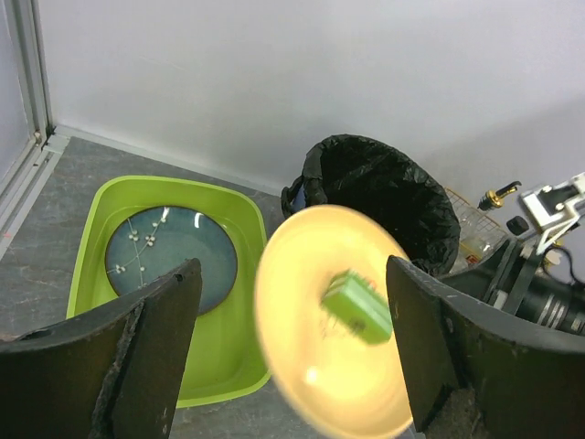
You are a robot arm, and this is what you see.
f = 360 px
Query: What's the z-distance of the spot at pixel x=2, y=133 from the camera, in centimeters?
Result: 57.8 cm
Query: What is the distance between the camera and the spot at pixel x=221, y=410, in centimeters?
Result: 52.7 cm
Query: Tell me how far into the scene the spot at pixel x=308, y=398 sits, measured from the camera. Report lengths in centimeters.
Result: 26.2 cm
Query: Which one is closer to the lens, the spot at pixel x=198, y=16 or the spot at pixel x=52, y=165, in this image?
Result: the spot at pixel x=198, y=16
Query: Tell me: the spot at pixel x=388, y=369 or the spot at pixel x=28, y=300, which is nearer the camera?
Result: the spot at pixel x=388, y=369
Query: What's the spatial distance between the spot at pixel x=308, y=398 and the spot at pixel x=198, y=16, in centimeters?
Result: 54.6 cm
